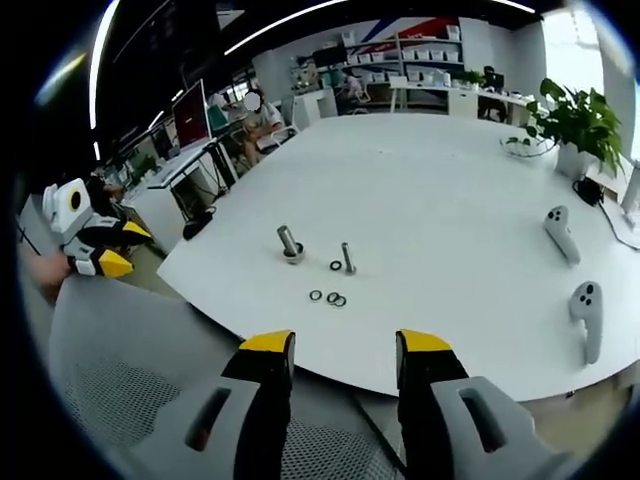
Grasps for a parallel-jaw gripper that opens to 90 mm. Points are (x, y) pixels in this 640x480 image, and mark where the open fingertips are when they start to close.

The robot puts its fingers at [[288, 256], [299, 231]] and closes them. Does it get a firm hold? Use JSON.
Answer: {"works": true}

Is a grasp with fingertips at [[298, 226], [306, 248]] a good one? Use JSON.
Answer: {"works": false, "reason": "slips"}

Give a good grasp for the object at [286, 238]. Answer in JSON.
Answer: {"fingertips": [[279, 249], [298, 236]]}

